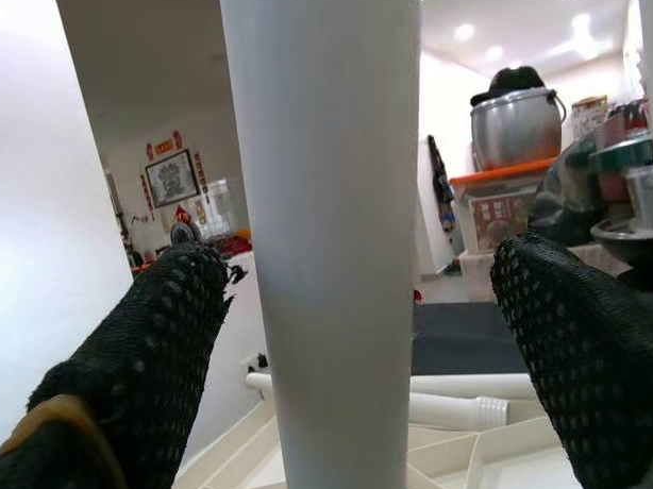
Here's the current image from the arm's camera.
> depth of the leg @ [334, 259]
Somewhere near 8.5 cm.
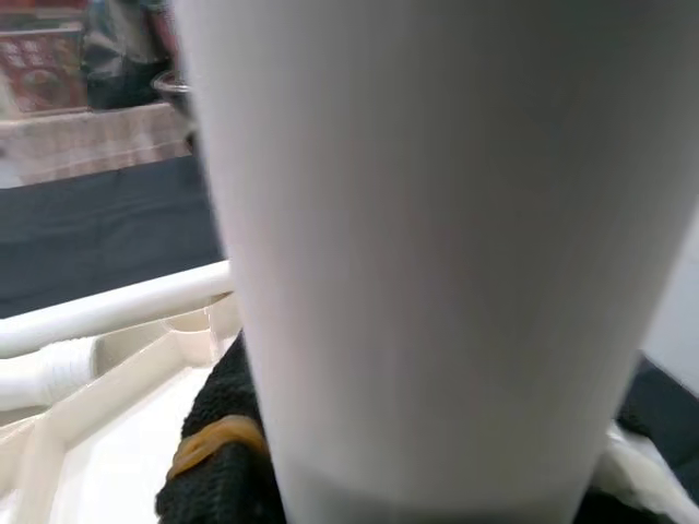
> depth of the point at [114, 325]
Somewhere near 34.6 cm.
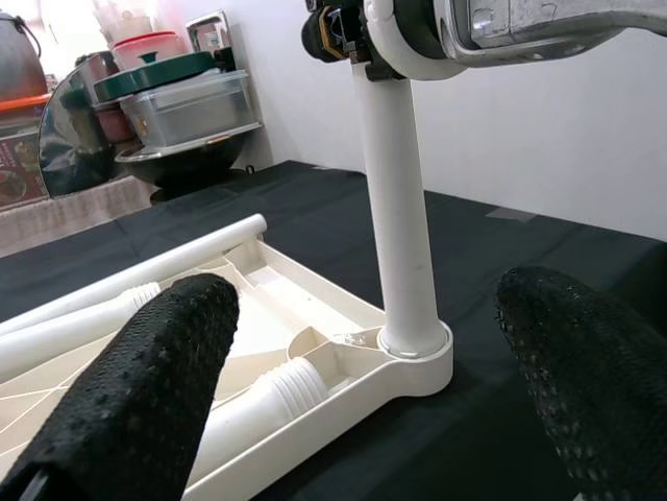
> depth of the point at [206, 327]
Somewhere near 8.2 cm.
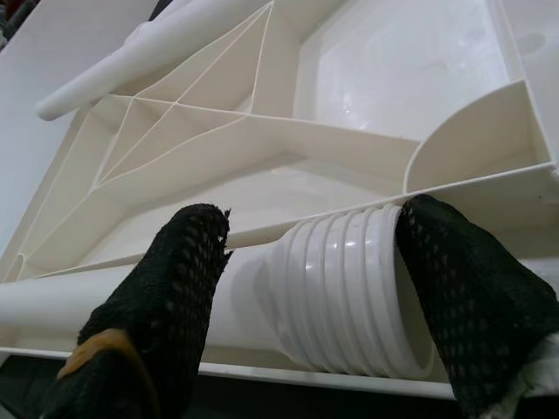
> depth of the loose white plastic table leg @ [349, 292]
Somewhere near 8.2 cm.
